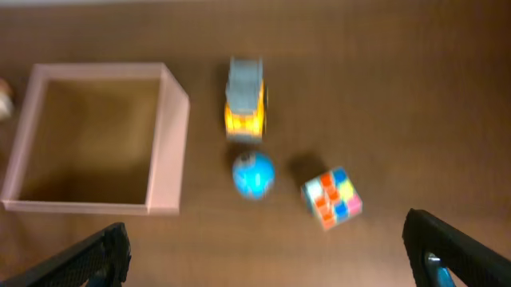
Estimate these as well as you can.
- Please check if the blue ball at (252,168)'s width goes beyond 0.04 meters.
- yep
- How far into the scene is the multicoloured plastic puzzle cube at (330,195), counting from the camera? Reply in plain English.
- Seen from the camera, the multicoloured plastic puzzle cube at (330,195) lies at a depth of 0.334 meters.
